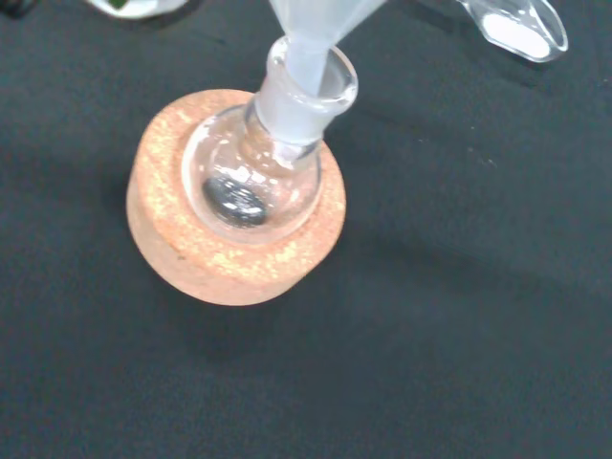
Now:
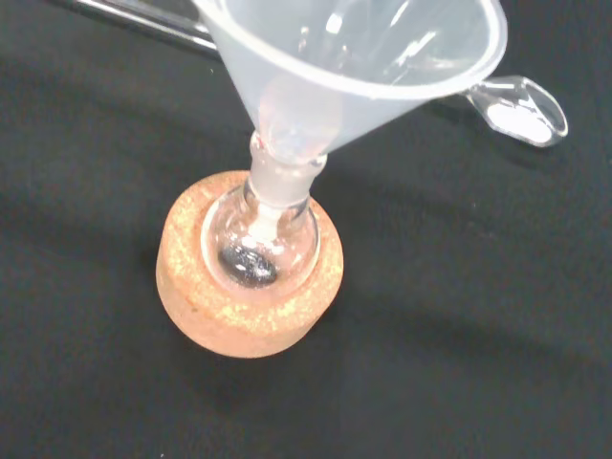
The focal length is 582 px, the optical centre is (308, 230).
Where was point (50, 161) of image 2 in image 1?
out of view
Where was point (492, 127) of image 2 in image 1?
[488, 39]
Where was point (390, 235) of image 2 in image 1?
[386, 163]
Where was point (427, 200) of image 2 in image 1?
[424, 123]
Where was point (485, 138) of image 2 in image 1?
[480, 51]
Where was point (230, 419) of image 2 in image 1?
[224, 374]
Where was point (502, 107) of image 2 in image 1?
[499, 17]
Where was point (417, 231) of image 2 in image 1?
[414, 158]
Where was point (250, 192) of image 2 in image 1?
[247, 118]
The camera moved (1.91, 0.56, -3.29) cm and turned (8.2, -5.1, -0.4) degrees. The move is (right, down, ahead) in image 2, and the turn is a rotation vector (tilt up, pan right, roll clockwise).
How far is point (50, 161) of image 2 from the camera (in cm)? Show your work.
Same point in image 1: out of view, so can't triangulate
Depth ~ 26.9 cm
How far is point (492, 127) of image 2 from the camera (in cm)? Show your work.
Same point in image 1: (488, 39)
Lens distortion: small
Corrected for the turn = (488, 39) rotated by (-8.2, 5.1, 0.4) degrees = (540, 125)
Shift in x = 540 - 492 = 48 px
Pixels from centre = 540 - 308 = 232 px
Depth = (focal length * move right - pixels from centre * move ahead) / shift = (582 * 1.91 - 232 * (-3.29)) / 48 = (1111.62 - (-763.28)) / 48 = 1874.9 / 48 = 39.1 cm
